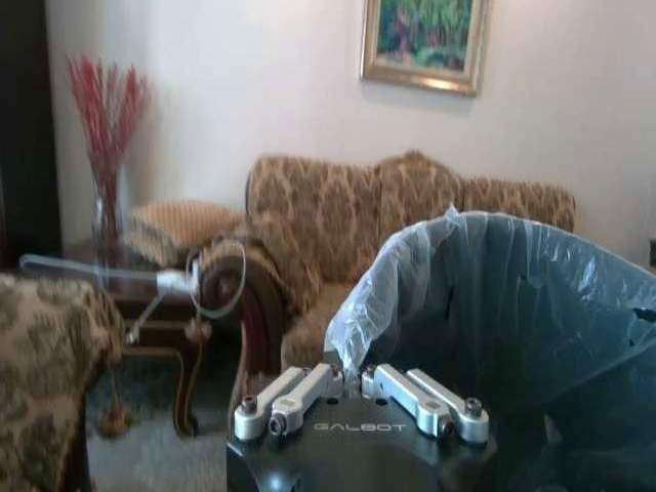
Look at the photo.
Prompt: How much further away from here is the spot at (606, 120) than the bin seen at (511, 309)? I need it in m.
Response: 2.14

Prompt: How much further away from here is the spot at (418, 167) than the spot at (136, 262)? I need it in m.
Response: 0.46

Prompt: How much further away from here is the spot at (83, 174) than the spot at (468, 283)? I need it in m.
Response: 1.73

Prompt: How much further away from here is the spot at (377, 23) than the spot at (609, 301)? I need it in m.
Response: 1.86

Prompt: What's the length of the vector from the spot at (609, 301) to the spot at (468, 283)? I need it in m.
Response: 0.09

Prompt: I'm wondering how far the bin seen at (511, 309) is from the spot at (136, 262). I need it in m.
Response: 1.70

